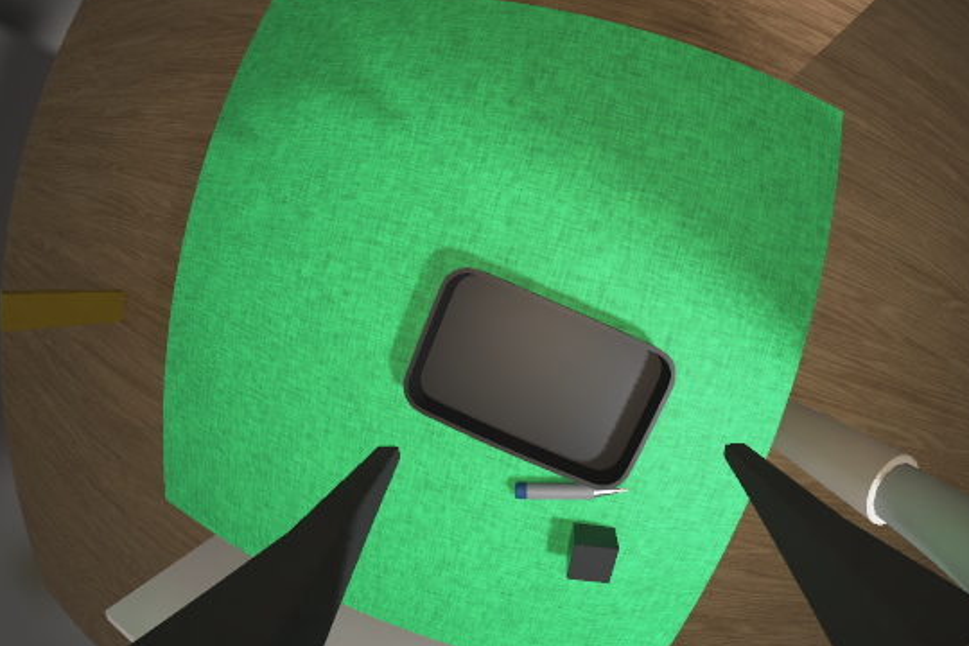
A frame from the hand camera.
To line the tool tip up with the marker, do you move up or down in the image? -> Down
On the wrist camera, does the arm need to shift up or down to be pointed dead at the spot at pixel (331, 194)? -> Up
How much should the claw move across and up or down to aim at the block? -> Right: 4.6 centimeters, down: 23.0 centimeters
